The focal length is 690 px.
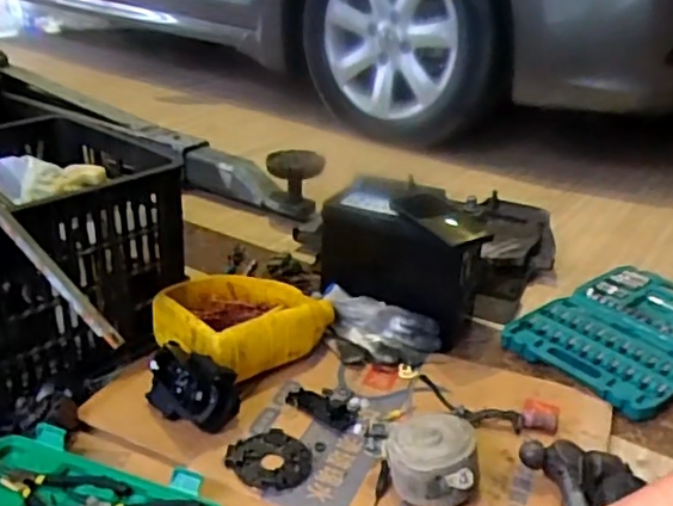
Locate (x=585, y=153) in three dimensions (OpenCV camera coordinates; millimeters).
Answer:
(738, -296, 2060)

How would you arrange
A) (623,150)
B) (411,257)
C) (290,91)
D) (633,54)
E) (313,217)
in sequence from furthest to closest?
(290,91) > (623,150) > (633,54) > (313,217) > (411,257)

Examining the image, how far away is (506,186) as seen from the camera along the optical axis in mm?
1878

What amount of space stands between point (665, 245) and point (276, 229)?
2.849 feet

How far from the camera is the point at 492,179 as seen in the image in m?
1.893

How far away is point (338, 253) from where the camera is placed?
1188 mm

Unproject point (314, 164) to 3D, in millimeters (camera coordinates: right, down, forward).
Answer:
(-45, -183, 1428)

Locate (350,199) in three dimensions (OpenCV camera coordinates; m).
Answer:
(0.022, -0.085, 1.107)

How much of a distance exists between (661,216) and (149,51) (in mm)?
1871

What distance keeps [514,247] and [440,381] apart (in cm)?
44.2

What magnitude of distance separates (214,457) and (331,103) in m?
1.296

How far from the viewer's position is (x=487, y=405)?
0.973 meters

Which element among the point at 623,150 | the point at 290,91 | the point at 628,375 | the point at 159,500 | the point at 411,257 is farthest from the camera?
the point at 290,91

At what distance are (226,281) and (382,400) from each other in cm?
29.5

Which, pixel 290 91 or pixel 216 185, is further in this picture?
pixel 290 91

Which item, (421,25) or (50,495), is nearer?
(50,495)

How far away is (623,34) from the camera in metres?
1.706

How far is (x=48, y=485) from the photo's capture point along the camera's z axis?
2.495 ft

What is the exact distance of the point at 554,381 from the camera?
3.327ft

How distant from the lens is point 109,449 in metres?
0.833

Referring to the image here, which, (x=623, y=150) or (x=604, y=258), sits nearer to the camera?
(x=604, y=258)

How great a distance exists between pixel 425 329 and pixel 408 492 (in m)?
0.322

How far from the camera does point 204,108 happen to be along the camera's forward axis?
2242mm
